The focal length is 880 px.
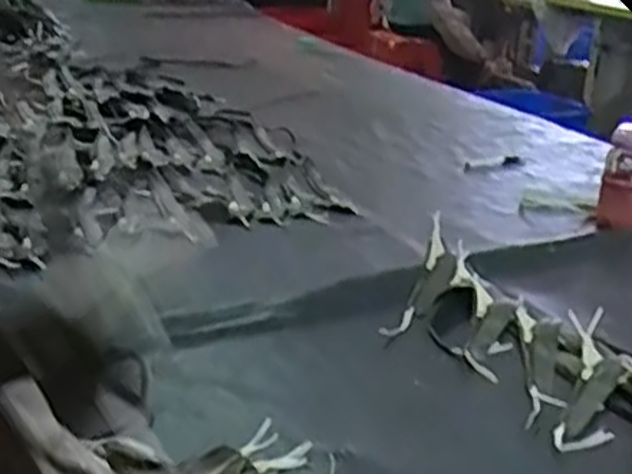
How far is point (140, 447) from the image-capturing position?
64.1cm

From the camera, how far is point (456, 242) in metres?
0.968

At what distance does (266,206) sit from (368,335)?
1.240ft

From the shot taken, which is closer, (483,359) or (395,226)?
(483,359)

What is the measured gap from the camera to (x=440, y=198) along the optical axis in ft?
4.100

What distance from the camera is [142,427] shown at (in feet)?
2.230

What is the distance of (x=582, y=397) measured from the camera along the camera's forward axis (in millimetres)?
728

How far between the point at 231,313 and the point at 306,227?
311mm

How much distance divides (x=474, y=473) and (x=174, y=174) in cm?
72.7

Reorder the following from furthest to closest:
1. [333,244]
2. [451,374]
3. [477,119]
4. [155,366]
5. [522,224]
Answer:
[477,119], [522,224], [333,244], [451,374], [155,366]

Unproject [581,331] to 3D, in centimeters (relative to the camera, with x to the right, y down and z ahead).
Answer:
(24.1, 8.5, 79.9)

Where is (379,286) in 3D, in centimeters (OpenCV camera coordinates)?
(6.5, 5.0, 89.6)

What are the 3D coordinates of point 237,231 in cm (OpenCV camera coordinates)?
(-9.6, -0.6, 108.5)

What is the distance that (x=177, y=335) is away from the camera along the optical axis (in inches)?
29.77

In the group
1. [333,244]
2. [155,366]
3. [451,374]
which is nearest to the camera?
[155,366]

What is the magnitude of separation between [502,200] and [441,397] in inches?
23.63

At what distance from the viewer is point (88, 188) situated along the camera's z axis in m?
1.172

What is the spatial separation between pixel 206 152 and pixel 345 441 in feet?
2.489

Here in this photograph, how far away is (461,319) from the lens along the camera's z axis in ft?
2.785

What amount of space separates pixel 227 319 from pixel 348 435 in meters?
0.179

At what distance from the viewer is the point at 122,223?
1.022 metres

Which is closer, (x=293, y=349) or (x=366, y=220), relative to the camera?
(x=293, y=349)

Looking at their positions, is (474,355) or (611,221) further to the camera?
(611,221)
